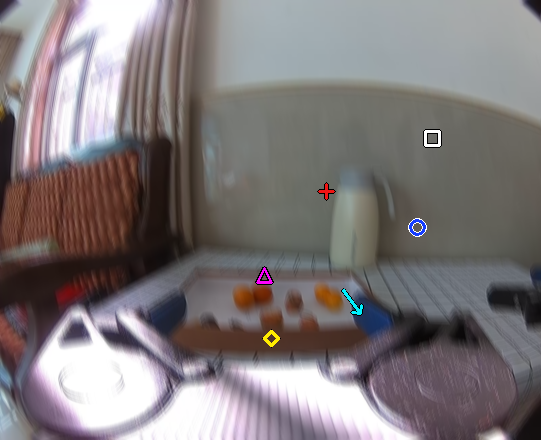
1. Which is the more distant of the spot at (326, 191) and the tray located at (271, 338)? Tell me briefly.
The spot at (326, 191) sits farther back.
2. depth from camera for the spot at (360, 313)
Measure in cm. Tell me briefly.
12.2 cm from the camera.
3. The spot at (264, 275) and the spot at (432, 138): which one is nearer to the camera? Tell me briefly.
Pretty sure it's the spot at (264, 275).
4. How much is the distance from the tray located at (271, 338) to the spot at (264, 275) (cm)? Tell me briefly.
roughly 21.2 cm
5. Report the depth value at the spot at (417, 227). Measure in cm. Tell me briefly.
Close to 72.1 cm.
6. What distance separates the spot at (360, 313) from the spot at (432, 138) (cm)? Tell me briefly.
Looks like 80.5 cm.
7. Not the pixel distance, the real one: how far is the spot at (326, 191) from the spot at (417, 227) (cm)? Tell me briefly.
About 32.7 cm apart.
